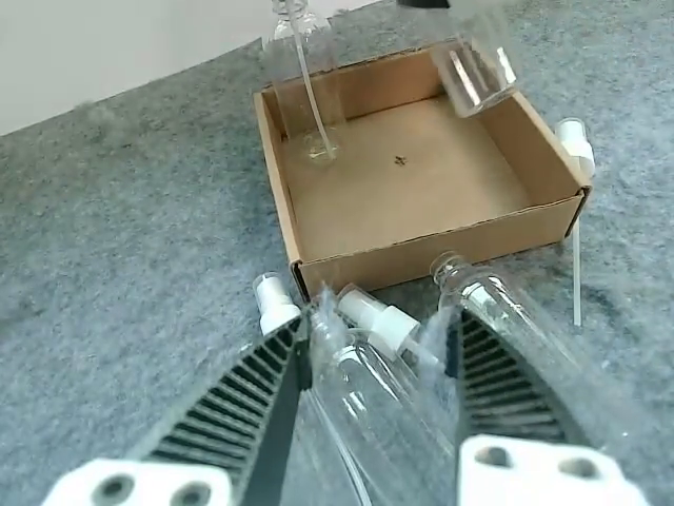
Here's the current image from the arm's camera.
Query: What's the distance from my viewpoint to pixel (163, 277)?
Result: That's 28.8 cm.
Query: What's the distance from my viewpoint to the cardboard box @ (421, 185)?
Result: That's 30.2 cm.
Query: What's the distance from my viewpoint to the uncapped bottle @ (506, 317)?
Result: That's 23.9 cm.
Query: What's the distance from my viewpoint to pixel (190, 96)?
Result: That's 39.7 cm.
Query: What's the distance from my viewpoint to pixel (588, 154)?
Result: That's 27.6 cm.
